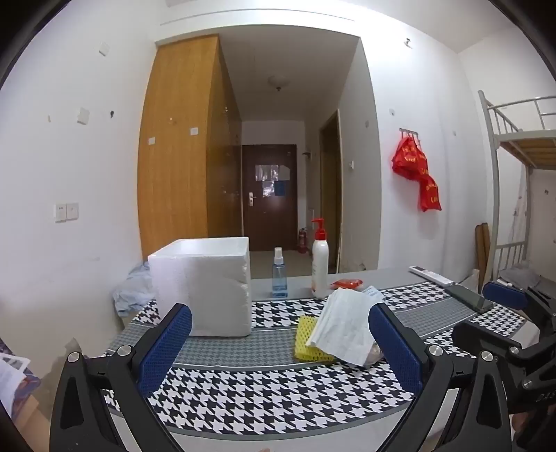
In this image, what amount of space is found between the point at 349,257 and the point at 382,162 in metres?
1.033

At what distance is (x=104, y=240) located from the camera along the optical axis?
99.2 centimetres

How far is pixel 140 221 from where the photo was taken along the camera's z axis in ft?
4.654

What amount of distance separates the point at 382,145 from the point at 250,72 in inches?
72.10

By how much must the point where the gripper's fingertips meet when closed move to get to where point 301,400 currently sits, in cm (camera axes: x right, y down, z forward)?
(2.9, 17.2, 9.3)

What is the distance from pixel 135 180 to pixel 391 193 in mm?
1957

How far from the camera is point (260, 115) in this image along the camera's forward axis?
3.428 meters

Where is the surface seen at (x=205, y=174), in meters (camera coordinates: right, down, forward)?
(-0.526, -0.481, 1.402)

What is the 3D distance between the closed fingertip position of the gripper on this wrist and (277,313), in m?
0.354

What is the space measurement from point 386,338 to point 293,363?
0.852 ft

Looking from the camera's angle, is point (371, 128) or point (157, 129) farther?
point (371, 128)

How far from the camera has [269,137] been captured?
374.3cm

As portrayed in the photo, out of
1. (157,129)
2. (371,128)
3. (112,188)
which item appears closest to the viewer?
(112,188)

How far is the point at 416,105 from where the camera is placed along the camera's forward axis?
50.60 inches

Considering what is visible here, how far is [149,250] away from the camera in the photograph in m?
1.474

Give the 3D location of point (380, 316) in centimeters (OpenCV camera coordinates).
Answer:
(5.1, 3.8, 9.5)

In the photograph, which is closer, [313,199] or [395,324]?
[395,324]

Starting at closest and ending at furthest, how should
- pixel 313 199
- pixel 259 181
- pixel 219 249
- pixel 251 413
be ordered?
pixel 251 413, pixel 219 249, pixel 313 199, pixel 259 181

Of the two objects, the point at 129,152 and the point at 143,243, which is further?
the point at 143,243

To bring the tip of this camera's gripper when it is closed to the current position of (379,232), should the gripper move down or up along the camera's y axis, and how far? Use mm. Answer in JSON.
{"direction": "up", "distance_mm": 103}

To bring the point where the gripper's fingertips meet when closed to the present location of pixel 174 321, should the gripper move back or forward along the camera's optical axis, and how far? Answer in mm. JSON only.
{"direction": "back", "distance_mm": 41}

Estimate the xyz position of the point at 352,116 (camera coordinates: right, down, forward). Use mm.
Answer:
(703, -1212, 1725)

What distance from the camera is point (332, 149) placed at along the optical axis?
9.076 ft

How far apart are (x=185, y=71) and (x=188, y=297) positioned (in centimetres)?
182.6

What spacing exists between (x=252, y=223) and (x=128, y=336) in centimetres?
373.3

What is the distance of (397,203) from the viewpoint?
1.442 m

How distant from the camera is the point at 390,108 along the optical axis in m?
1.290
